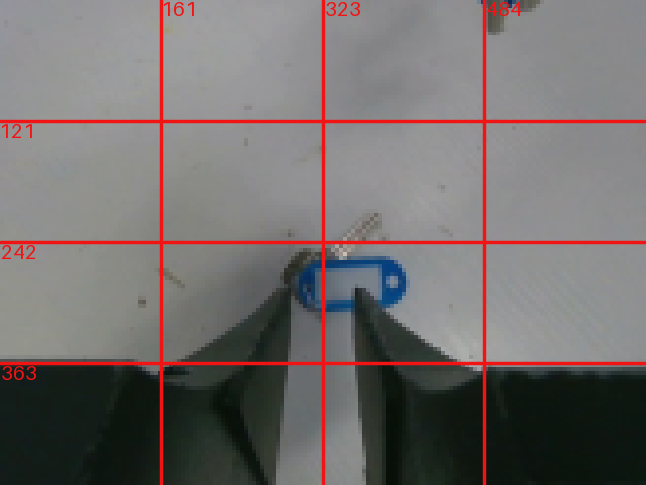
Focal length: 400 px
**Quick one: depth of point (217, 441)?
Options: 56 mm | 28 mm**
56 mm

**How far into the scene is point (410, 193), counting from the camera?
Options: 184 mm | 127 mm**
184 mm

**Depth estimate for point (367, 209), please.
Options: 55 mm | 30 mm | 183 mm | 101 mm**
183 mm

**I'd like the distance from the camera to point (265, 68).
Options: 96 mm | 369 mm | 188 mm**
188 mm

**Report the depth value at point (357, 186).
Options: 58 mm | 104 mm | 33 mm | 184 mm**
184 mm

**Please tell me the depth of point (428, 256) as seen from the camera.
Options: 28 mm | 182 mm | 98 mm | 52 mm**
182 mm

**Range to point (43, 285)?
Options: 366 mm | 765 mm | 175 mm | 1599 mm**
175 mm

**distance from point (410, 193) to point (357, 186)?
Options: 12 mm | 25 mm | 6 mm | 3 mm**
25 mm

